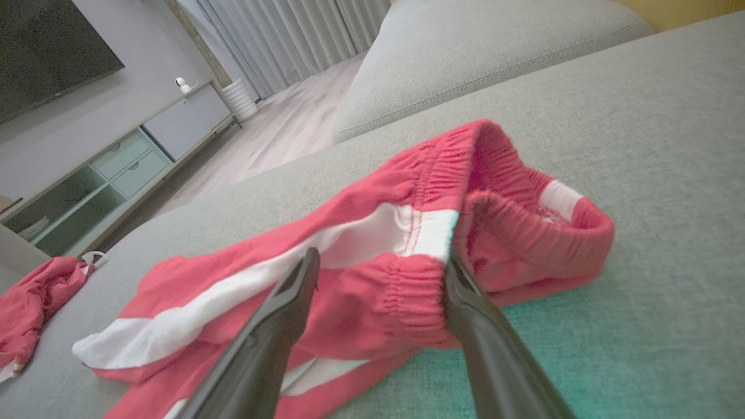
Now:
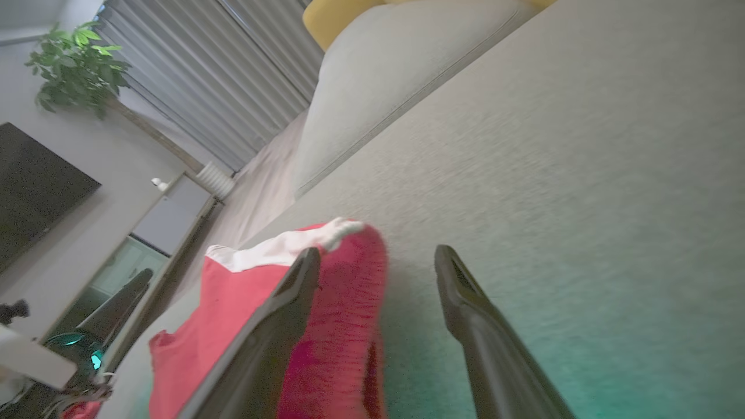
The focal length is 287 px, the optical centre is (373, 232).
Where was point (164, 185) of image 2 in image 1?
[187, 88]
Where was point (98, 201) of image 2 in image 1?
[117, 82]
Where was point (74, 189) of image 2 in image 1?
[94, 61]
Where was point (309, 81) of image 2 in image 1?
[364, 30]
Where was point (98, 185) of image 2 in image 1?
[121, 65]
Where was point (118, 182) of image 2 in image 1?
[141, 69]
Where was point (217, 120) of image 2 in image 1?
[259, 39]
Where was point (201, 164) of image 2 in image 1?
[230, 79]
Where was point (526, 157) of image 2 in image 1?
[668, 164]
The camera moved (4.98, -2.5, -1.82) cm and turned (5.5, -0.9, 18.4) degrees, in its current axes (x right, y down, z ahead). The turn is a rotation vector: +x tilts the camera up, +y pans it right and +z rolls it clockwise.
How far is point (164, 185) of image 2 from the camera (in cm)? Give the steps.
Match in image 1: (187, 88)
Lens distortion: small
Without the rotation = (187, 88) rotated by (-5.5, 0.9, -18.4) degrees = (169, 183)
Parallax in x = 169 - 164 = 5 px, too small to triangulate
Estimated depth ~ 267.2 cm
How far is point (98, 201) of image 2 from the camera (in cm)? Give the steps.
Match in image 1: (117, 82)
Lens distortion: too large to triangulate
Estimated depth ~ 228.8 cm
